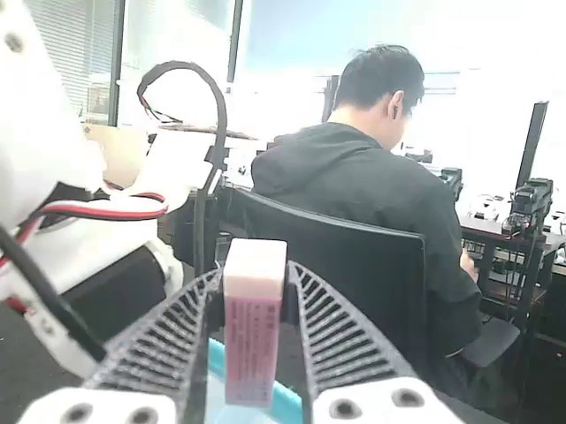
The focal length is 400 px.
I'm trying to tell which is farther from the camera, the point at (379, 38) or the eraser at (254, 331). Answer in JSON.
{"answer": "point at (379, 38)"}
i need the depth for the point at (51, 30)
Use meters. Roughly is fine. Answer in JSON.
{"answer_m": 2.7}
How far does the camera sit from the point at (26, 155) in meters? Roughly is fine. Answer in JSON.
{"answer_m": 0.1}
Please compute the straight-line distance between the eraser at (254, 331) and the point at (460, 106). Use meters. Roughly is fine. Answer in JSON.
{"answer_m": 2.5}
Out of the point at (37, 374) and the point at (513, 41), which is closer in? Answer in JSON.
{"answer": "point at (37, 374)"}
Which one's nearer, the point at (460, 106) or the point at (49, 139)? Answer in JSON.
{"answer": "point at (49, 139)"}
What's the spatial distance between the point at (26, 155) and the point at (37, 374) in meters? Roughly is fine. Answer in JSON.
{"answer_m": 0.4}
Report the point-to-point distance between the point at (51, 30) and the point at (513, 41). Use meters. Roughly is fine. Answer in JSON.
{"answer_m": 2.8}
